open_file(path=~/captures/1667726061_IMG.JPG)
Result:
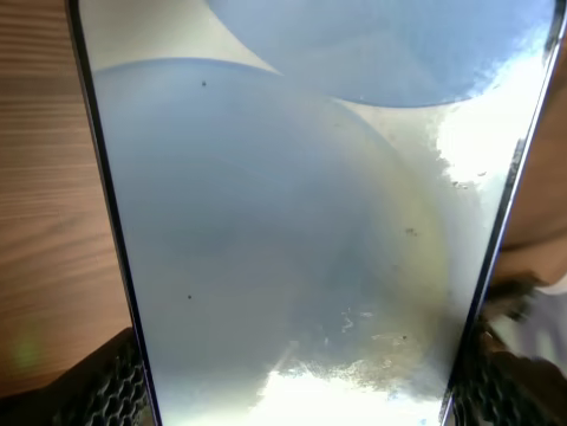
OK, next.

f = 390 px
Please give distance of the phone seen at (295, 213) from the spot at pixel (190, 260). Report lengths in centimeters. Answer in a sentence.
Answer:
The Euclidean distance from the phone seen at (295, 213) to the spot at pixel (190, 260) measures 2.5cm.
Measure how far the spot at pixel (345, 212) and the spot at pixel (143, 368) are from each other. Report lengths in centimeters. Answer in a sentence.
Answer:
The segment joining the spot at pixel (345, 212) and the spot at pixel (143, 368) has a length of 6.0cm.
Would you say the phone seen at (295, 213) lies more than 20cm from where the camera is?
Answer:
nope
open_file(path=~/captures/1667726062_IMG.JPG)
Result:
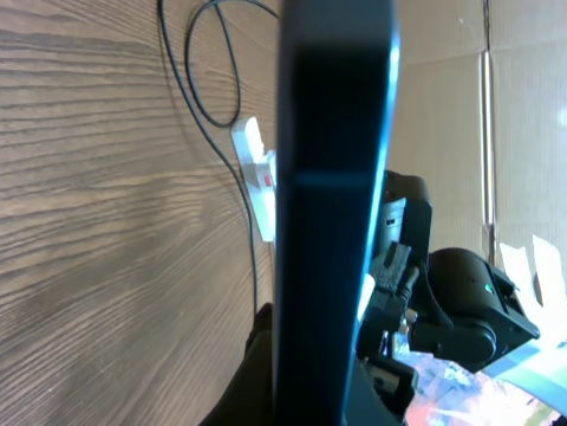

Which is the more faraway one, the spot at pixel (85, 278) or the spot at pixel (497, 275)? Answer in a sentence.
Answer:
Given the spot at pixel (85, 278) and the spot at pixel (497, 275), the farther one from the lens is the spot at pixel (497, 275).
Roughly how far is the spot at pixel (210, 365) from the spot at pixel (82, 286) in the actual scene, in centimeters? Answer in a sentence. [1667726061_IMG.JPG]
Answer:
The distance of the spot at pixel (210, 365) from the spot at pixel (82, 286) is about 23.8cm.
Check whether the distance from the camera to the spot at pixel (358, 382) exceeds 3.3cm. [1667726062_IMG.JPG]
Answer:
yep
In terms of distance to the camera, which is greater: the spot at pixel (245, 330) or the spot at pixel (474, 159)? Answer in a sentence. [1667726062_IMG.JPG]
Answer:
In terms of distance to the camera, between the spot at pixel (245, 330) and the spot at pixel (474, 159) the larger belongs to the spot at pixel (474, 159).
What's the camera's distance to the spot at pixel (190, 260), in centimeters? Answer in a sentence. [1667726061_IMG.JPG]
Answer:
The camera's distance to the spot at pixel (190, 260) comes out to 8.2cm.
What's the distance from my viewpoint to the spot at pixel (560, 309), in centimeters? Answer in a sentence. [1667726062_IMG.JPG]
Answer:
The z-distance from the camera to the spot at pixel (560, 309) is 89.8cm.
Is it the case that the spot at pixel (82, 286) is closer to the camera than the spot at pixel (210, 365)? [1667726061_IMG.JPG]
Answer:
nope
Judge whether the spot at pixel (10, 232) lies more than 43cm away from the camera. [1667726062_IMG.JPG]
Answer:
nope
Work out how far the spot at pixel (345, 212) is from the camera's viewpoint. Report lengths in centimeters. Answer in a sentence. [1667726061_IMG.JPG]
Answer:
The camera sees the spot at pixel (345, 212) at a depth of 7.6cm.
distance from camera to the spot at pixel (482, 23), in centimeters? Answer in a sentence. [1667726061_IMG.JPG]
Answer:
The estimated depth of the spot at pixel (482, 23) from the camera is 6.0cm.
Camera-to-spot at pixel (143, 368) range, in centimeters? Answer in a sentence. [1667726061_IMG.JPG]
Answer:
The distance from the camera to the spot at pixel (143, 368) is 9.0cm.
